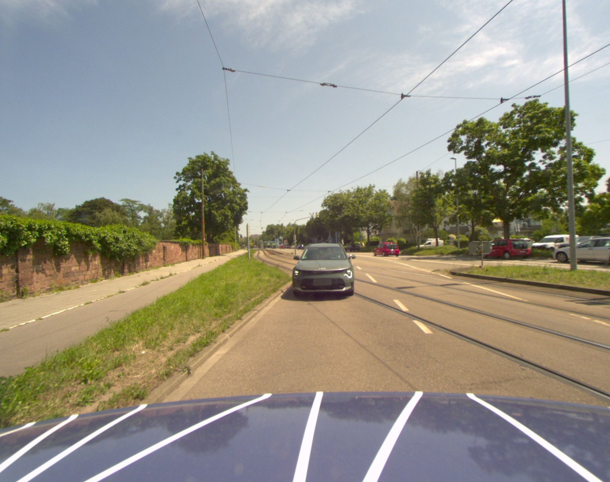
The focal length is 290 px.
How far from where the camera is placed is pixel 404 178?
170 ft

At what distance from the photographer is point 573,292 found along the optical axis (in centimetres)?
755

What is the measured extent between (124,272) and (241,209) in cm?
3405

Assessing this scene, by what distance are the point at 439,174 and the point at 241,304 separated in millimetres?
32333

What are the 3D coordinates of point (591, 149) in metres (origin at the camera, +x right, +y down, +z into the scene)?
(20.40, -6.50, 19.85)

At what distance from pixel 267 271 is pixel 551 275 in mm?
12407

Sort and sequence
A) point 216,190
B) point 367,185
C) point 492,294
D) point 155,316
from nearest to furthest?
point 155,316 < point 492,294 < point 216,190 < point 367,185

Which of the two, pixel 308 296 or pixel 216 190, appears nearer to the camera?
pixel 308 296

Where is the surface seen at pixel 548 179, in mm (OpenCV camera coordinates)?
(17761, -4494, 20462)

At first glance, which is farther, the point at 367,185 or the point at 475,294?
the point at 367,185

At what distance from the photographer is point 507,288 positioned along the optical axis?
9.13 metres

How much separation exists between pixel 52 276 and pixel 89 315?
4819 mm

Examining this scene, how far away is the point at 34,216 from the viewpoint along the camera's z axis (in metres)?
75.3

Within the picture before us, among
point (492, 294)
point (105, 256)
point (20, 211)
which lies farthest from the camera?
point (20, 211)

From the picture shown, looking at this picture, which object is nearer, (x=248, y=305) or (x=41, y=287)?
(x=248, y=305)

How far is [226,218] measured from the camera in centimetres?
4546

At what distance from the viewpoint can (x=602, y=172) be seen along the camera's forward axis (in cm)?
1842

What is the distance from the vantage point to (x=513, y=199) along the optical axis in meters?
25.7

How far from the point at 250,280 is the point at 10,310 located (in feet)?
23.6

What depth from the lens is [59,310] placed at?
822 cm

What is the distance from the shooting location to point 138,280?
14.9m

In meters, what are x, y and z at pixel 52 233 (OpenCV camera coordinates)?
(-8.45, -0.26, 10.38)

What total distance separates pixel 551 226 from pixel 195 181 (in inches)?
2426
